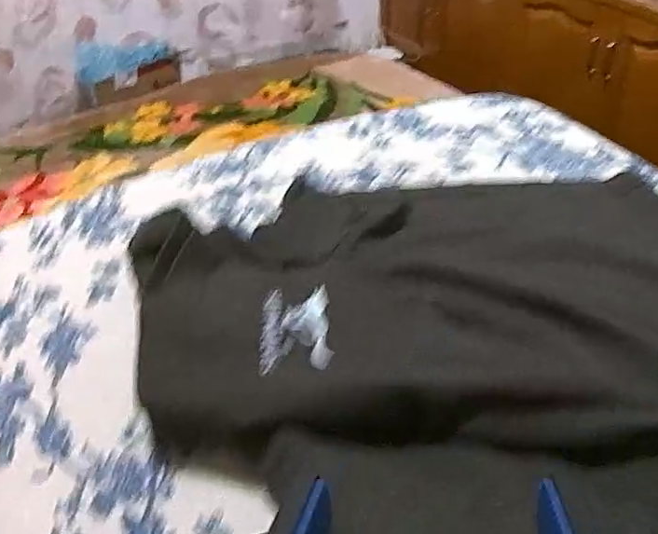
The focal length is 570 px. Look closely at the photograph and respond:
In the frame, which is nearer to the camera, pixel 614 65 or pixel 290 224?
pixel 290 224

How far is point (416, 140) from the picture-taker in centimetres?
39.3

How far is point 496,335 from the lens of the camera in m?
0.223

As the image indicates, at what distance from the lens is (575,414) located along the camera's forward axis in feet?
0.592

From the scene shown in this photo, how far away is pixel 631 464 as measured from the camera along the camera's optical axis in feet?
0.559

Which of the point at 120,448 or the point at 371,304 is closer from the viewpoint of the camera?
the point at 120,448

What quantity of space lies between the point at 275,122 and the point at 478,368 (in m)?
1.022

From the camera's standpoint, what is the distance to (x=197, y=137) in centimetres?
111.9

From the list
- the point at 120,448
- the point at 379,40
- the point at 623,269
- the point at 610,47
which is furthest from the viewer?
the point at 379,40

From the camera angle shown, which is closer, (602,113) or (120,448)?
(120,448)

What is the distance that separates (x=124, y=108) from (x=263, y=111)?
14.45 inches

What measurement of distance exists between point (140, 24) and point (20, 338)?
1.865m

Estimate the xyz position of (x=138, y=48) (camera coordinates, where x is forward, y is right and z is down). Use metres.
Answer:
(1.804, -0.676, -0.753)

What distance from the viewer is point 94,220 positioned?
0.341 m

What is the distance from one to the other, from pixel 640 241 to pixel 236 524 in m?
0.243

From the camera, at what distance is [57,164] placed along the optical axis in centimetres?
110.4

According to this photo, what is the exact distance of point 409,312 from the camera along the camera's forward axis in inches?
8.81

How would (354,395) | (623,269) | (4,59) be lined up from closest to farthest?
(354,395), (623,269), (4,59)

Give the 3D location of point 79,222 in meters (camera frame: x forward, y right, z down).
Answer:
(0.342, -0.160, -0.032)

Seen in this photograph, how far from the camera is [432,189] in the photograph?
1.088 ft

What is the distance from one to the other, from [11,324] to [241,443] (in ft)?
0.541

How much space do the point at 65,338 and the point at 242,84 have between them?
3.886 feet

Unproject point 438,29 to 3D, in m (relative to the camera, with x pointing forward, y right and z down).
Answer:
(1.904, 0.355, -0.859)
